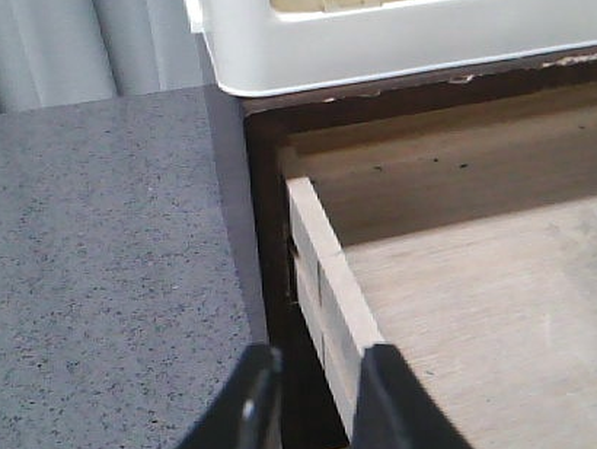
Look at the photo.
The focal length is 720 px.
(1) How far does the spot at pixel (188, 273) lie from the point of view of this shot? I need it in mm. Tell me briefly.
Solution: About 517 mm.
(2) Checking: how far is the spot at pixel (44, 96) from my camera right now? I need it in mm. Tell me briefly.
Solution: 742 mm from the camera.
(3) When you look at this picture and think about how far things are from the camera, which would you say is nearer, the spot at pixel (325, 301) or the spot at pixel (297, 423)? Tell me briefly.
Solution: The spot at pixel (325, 301), by the look of it.
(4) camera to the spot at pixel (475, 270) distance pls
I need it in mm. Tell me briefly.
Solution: Close to 307 mm.
